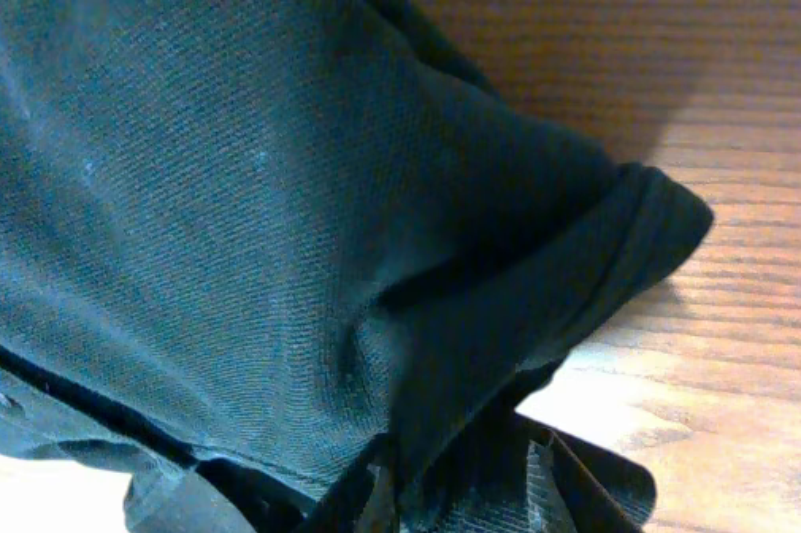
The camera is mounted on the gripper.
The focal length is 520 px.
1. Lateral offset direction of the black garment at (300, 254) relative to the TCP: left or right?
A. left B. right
A
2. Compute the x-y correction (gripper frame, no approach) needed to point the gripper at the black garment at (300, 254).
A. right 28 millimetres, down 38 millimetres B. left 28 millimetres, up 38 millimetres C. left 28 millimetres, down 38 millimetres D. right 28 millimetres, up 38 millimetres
B
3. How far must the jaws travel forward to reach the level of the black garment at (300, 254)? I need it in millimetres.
13 millimetres
